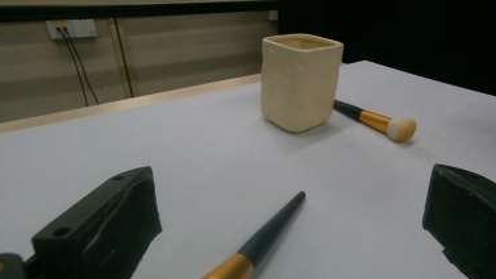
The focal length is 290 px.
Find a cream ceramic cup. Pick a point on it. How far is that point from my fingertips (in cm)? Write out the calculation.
Where the fingertips would meet: pixel (286, 177), depth: about 11.4 cm
Cream ceramic cup: pixel (301, 55), depth: about 31.9 cm
Ahead = object depth - fingertip depth = 31.9 - 11.4 = 20.5 cm
Right of the fingertips: about 3.5 cm
Down from the fingertips: about -12.2 cm
Straight-line distance = sqrt(ahead^2 + right^2 + down^2) = sqrt(20.5^2 + 3.5^2 + (-12.2)^2) = 24.1 cm
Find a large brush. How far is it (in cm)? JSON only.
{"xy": [400, 128], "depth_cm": 36.0}
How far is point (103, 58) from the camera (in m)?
1.323
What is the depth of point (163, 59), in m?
1.520
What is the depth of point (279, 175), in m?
0.301
